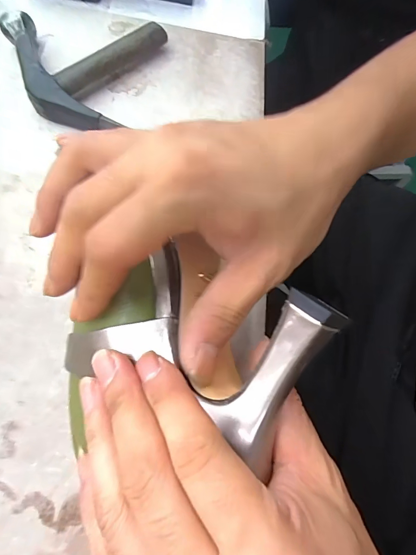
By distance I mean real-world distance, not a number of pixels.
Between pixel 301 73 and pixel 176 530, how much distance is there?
2.979 ft

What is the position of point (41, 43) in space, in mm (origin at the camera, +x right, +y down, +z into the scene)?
(-153, -217, 310)

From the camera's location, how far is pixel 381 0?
60.8cm

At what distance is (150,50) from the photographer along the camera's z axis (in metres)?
0.301

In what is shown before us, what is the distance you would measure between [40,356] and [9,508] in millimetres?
82

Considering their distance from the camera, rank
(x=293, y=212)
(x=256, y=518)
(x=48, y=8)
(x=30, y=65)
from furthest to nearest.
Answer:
1. (x=48, y=8)
2. (x=30, y=65)
3. (x=293, y=212)
4. (x=256, y=518)

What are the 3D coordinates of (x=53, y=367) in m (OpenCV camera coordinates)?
(-0.098, 0.056, 0.230)

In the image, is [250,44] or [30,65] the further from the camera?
[250,44]

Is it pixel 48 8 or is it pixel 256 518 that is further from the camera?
pixel 48 8

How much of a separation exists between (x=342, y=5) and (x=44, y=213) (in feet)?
2.383

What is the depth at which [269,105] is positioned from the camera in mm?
864

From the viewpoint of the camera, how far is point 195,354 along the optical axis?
0.504 feet

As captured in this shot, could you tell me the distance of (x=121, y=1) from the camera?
0.332 meters

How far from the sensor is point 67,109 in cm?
26.7

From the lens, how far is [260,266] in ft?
0.509

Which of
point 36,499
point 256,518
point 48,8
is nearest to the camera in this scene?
point 256,518

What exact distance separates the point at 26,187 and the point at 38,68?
0.323ft

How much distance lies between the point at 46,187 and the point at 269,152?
0.112m

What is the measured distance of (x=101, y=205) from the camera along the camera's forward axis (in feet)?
0.497

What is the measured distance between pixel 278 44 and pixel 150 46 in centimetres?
54.3

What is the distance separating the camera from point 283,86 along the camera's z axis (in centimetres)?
81.9

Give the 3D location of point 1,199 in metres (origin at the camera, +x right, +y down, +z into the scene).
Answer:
(-0.154, -0.060, 0.261)

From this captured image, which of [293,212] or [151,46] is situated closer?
[293,212]
